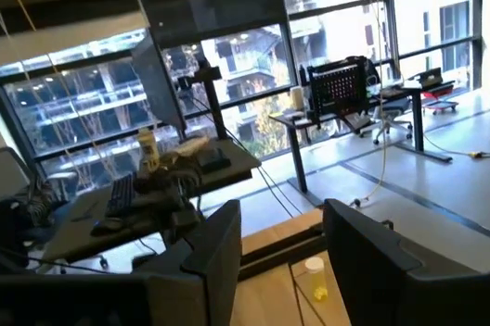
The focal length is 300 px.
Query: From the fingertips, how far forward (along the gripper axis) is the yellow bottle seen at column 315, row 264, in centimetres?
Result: 25.5 cm
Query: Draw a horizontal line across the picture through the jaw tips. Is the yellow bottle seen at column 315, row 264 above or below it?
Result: below
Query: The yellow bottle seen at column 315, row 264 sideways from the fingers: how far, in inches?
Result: right 2.8 in
